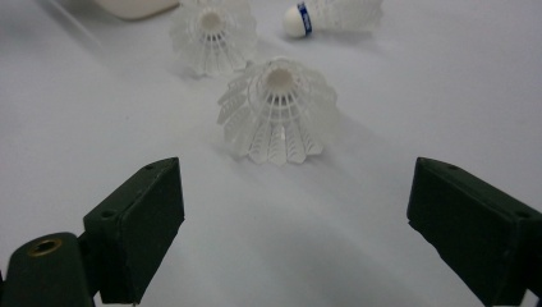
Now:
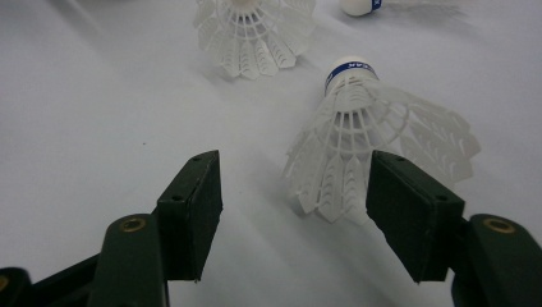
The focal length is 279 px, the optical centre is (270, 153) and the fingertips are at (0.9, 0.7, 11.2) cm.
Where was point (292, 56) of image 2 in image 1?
[243, 62]
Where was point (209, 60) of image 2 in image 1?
[182, 64]
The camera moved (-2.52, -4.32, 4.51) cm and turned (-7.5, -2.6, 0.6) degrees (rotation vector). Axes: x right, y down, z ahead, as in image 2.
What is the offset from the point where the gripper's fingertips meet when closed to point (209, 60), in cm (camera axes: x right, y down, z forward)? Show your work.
Match in image 1: (182, 64)
Lens distortion: small
Without the rotation = (182, 64) rotated by (7.5, 2.6, -0.6) degrees = (190, 24)
Shift in y = 24 − 60 = -36 px
Pixels from centre = 24 − 153 = -129 px
Depth = (focal length × move down − pixels from centre × move ahead) ÷ shift = (279 × (-4.32) − (-129) × 4.51) ÷ (-36) = (-1205.28 − (-581.79)) ÷ (-36) = -623.49 ÷ (-36) = 17.3 cm
Right of the camera = (x − centre x) × depth ÷ focal length = (209 − 270) × 17.3 ÷ 279 = -3.8 cm
Down from the camera = (y − centre y) × depth ÷ focal length = (60 − 153) × 17.3 ÷ 279 = -5.8 cm
Offset = (right, down, depth) − fingertips = (-3.8, -5.8, 17.3) − (0.9, 0.7, 11.2) = (-4.7, -6.5, 6.1) cm
Between the fingers? no
